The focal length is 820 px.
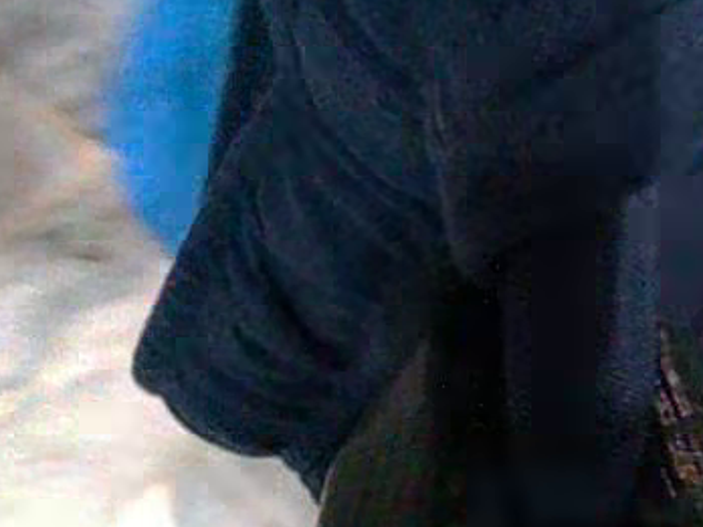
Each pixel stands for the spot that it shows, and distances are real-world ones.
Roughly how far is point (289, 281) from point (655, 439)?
0.06 meters

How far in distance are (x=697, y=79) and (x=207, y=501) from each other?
75.5cm

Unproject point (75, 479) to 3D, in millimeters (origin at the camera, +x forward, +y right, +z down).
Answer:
(762, -237, 189)

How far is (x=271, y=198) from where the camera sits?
11.3 centimetres

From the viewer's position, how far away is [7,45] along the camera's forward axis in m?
1.04

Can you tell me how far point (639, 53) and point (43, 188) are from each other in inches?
37.10

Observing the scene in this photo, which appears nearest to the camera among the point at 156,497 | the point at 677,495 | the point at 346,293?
the point at 677,495

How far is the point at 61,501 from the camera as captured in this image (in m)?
0.75

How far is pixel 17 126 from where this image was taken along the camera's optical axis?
974mm

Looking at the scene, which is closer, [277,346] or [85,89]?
[277,346]

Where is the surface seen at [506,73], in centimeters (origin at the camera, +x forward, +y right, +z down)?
(6.2, 1.2, -1.5)

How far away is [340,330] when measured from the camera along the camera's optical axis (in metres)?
0.11

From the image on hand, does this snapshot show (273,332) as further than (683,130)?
Yes

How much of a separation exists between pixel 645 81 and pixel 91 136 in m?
0.98

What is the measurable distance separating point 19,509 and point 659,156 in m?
0.78

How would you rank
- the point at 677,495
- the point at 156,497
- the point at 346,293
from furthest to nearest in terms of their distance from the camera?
the point at 156,497, the point at 346,293, the point at 677,495

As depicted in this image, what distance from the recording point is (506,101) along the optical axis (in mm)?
62

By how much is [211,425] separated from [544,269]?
82 millimetres

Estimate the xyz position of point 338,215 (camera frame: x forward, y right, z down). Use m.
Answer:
(0.103, -0.001, -0.006)

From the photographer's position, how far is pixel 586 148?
61 millimetres

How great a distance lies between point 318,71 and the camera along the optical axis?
96 mm

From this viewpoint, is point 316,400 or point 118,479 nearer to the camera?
point 316,400

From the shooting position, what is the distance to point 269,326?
0.12m
